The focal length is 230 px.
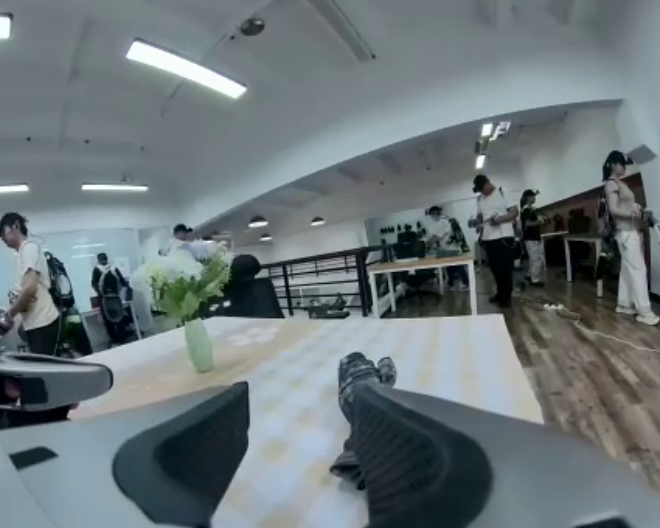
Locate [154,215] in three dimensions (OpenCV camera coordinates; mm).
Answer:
(-4050, -1183, 4518)

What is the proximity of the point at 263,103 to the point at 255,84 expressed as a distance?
0.46m

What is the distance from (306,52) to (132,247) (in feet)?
16.40

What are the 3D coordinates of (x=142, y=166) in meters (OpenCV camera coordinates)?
(-4.100, -2.224, 4.027)

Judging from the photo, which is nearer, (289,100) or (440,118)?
(440,118)

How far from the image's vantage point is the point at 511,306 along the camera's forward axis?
2757 millimetres

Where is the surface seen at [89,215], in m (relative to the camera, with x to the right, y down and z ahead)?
(-4.888, -1.066, 3.316)

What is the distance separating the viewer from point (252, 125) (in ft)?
12.12

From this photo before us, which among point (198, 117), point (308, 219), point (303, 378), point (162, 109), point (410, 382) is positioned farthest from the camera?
point (308, 219)

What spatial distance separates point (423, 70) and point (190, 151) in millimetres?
4482

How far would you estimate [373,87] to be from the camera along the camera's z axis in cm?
268.6

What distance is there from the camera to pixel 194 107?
3034mm

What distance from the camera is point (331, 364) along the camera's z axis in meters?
0.47

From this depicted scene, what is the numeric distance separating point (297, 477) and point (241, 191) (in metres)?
4.45

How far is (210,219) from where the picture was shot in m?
4.63

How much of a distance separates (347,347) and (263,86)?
12.755 ft

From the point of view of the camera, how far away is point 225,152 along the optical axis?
4125 mm

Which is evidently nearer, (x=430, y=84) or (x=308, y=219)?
(x=430, y=84)

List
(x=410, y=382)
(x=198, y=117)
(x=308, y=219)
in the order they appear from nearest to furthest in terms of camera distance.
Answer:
(x=410, y=382) → (x=198, y=117) → (x=308, y=219)

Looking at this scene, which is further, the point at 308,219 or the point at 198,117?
the point at 308,219

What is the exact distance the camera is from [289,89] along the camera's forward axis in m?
3.17

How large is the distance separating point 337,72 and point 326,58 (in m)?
0.26

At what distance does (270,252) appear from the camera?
601.5cm
